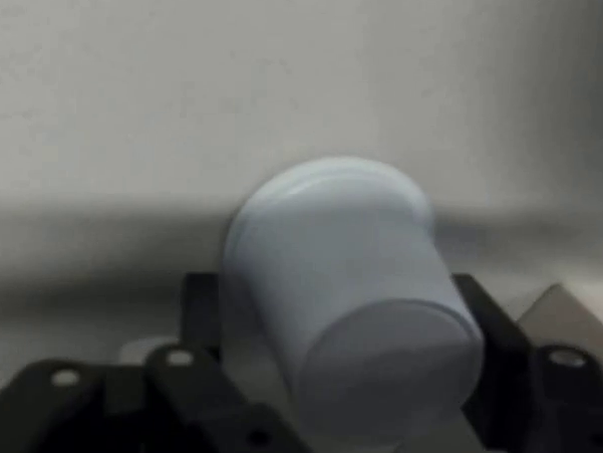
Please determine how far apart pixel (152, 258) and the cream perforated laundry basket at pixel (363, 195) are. cream perforated laundry basket not visible
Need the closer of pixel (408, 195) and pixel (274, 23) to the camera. pixel (274, 23)
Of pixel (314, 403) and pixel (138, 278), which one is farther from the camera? pixel (138, 278)
